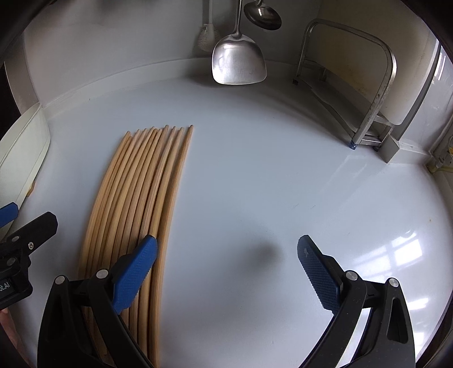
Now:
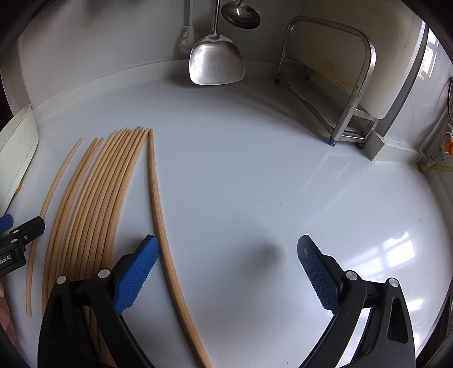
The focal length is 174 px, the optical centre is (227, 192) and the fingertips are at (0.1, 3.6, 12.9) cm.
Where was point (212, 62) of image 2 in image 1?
[235, 61]
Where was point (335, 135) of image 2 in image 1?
[356, 139]
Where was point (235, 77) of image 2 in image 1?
[258, 78]
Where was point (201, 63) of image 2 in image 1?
[224, 62]
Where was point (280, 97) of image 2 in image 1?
[301, 99]
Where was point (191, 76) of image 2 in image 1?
[214, 75]
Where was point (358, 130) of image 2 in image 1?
[375, 134]
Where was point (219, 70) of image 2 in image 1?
[242, 70]
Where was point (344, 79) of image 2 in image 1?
[364, 84]
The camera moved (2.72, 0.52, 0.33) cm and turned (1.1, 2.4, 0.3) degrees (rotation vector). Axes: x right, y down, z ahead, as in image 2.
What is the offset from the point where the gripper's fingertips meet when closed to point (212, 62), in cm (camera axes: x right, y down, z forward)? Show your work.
In image 1: (235, 61)
Lens distortion: too large to triangulate
Depth ≈ 22.4 cm
Right of the camera ≈ -2.4 cm
Down from the camera ≈ -21.1 cm
Offset = (right, down, depth) − fingertips = (-2.4, -21.1, 22.4) − (0.1, 3.6, 12.9) = (-2.5, -24.7, 9.5) cm
Would closing now pinch that exact spot? no
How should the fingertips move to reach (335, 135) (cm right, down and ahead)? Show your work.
In image 1: (356, 139)
Lens distortion: too large to triangulate
Depth ≈ 18.7 cm
Right of the camera ≈ 14.2 cm
Down from the camera ≈ -7.5 cm
Offset = (right, down, depth) − fingertips = (14.2, -7.5, 18.7) − (0.1, 3.6, 12.9) = (14.1, -11.1, 5.8) cm
Would closing now pinch that exact spot? no
